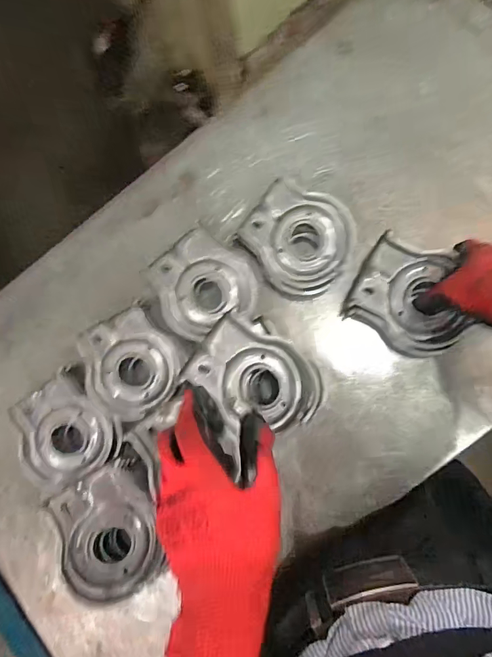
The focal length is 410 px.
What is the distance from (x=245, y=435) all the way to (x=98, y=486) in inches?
9.29

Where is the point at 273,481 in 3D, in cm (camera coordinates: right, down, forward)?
(1.9, 10.6, 28.3)

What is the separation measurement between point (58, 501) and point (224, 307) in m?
0.27

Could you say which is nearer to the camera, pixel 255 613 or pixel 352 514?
pixel 255 613

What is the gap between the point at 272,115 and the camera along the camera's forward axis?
0.53 metres

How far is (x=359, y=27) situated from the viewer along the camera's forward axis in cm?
53.2

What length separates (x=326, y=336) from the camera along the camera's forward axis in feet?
1.57

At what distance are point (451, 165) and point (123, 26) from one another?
3.324 ft

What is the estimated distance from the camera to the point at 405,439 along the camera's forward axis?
0.47 metres

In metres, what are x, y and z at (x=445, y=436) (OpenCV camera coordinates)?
(0.227, 0.123, 0.467)

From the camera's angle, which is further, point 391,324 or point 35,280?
point 35,280

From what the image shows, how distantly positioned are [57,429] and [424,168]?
0.55 m

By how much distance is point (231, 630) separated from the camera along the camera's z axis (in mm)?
240

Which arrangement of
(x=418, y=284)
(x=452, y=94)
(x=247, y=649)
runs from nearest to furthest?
(x=247, y=649) < (x=418, y=284) < (x=452, y=94)

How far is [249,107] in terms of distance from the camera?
1.743 ft

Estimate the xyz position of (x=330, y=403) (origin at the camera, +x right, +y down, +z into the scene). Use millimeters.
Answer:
(98, 87, 476)

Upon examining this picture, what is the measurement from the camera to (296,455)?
475mm

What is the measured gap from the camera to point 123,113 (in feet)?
3.60

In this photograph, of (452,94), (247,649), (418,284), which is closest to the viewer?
(247,649)

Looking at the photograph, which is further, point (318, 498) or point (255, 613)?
point (318, 498)

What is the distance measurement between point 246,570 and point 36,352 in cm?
41.6

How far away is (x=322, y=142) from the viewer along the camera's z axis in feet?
1.73

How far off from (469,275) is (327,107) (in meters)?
0.30
